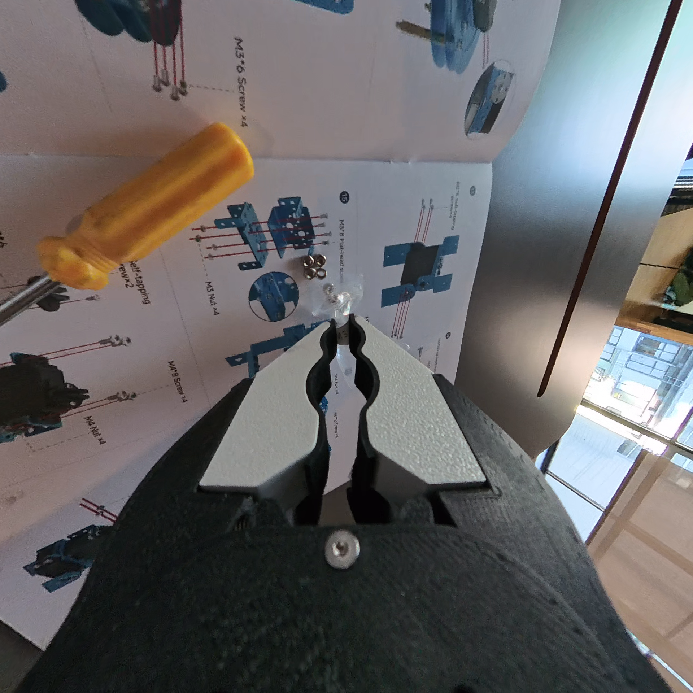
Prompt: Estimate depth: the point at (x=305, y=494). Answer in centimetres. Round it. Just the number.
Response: 8

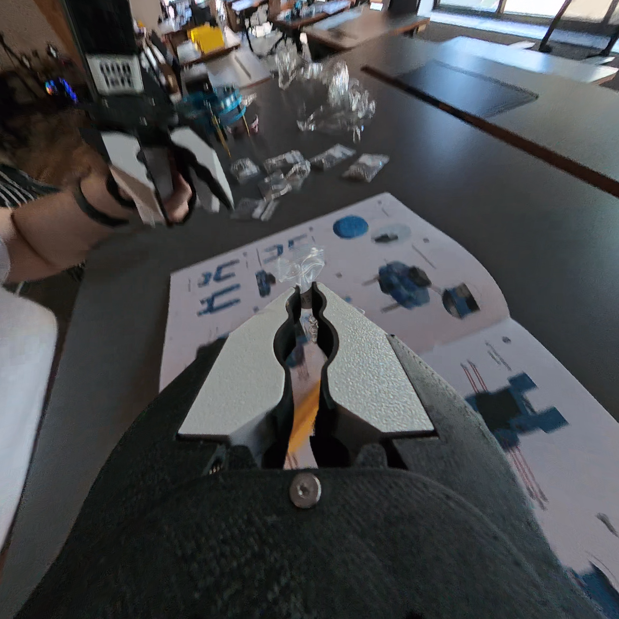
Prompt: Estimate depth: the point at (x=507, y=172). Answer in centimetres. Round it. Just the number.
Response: 30

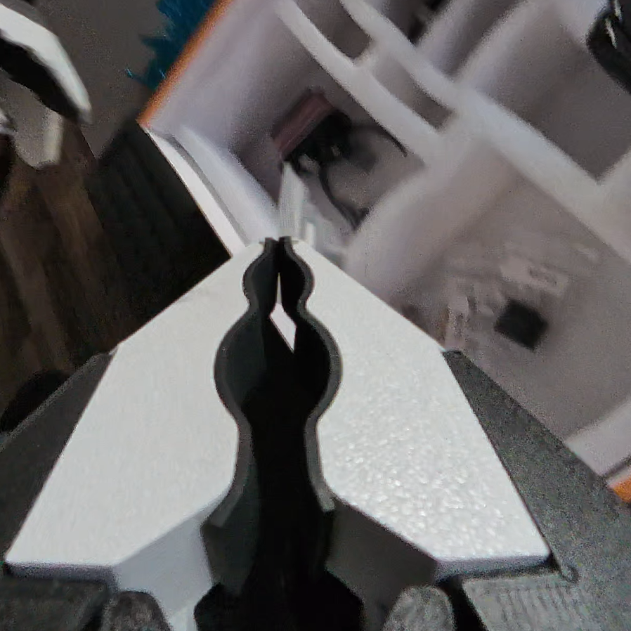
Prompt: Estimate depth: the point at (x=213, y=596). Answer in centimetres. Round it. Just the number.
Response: 38

